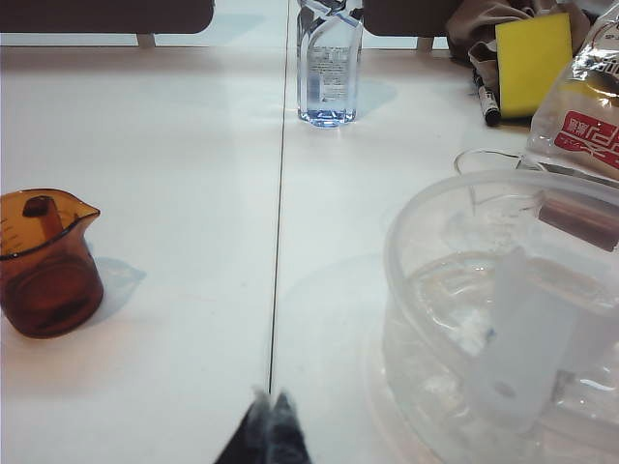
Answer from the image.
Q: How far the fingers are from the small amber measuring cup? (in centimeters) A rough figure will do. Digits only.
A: 18
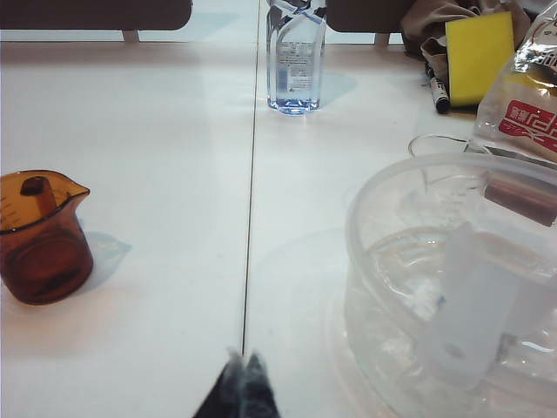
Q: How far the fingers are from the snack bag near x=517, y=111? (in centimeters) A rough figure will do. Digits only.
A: 34
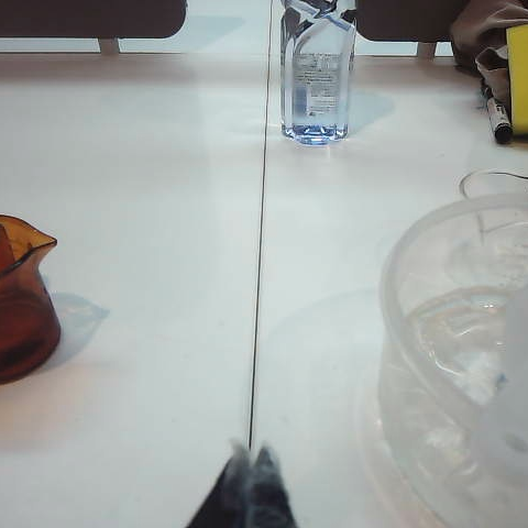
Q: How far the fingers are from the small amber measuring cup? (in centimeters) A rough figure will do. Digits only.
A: 18
